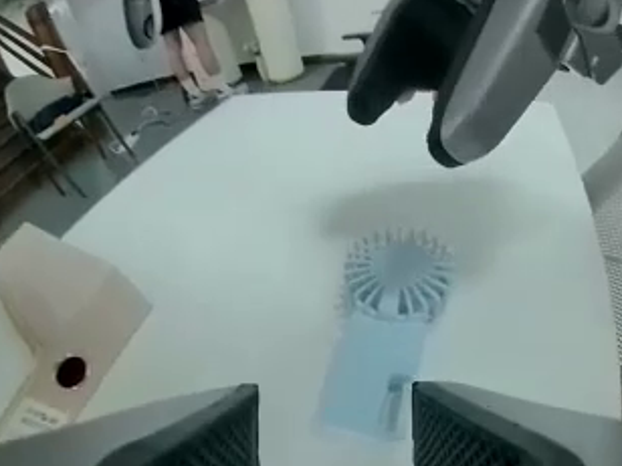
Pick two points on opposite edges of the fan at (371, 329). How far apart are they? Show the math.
True size ≈ 5.4 cm
Edges: (342, 323), (425, 340)
Apparent size = sqrt((425 - 342)^2 + (340 - 323)^2) = 85 px
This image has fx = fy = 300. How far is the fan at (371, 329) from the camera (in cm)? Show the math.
Distance from the camera = focal length * true size / apparent size = 300 * 5.4 / 85 = 19.1 cm
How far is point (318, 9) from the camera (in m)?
2.030
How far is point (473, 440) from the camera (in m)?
0.061
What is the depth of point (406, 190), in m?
0.287
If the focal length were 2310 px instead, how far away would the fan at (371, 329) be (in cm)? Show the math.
Distance from the camera = focal length * true size / apparent size = 2310 * 5.4 / 85 = 146.8 cm
